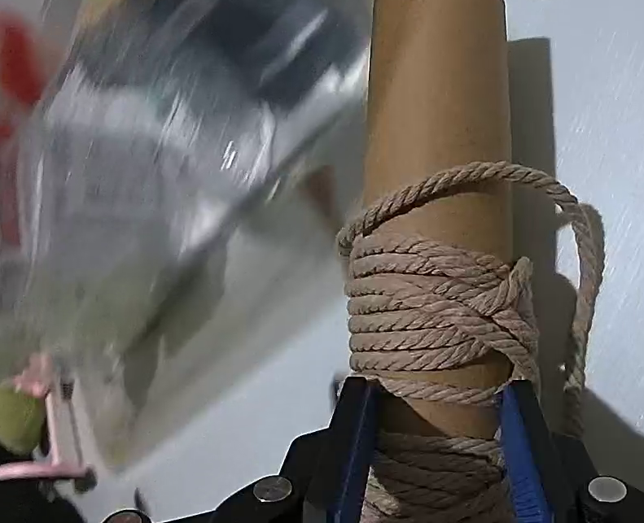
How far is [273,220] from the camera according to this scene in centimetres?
23.4

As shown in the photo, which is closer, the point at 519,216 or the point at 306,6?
the point at 519,216

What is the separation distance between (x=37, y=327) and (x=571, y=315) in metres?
0.268

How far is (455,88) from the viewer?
11.8 centimetres

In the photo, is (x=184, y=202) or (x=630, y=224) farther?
(x=184, y=202)

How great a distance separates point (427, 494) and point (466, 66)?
0.353ft

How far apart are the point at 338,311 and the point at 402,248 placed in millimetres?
86

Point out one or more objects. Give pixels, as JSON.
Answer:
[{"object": "rope-wound cardboard tube", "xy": [436, 166]}]

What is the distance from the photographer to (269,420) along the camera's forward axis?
0.225m

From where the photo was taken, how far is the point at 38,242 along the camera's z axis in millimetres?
196

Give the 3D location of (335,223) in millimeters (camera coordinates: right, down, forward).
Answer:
(5, -15, 205)

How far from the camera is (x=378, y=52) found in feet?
0.431

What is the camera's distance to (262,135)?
0.704ft

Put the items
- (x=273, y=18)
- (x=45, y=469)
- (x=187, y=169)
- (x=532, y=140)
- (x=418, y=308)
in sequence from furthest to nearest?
(x=45, y=469), (x=187, y=169), (x=273, y=18), (x=532, y=140), (x=418, y=308)

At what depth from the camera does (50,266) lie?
21.2 centimetres

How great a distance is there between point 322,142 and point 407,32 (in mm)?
95

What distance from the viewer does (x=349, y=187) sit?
20.1 centimetres

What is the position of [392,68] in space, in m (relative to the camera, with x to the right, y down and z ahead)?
(0.017, -0.051, 0.125)
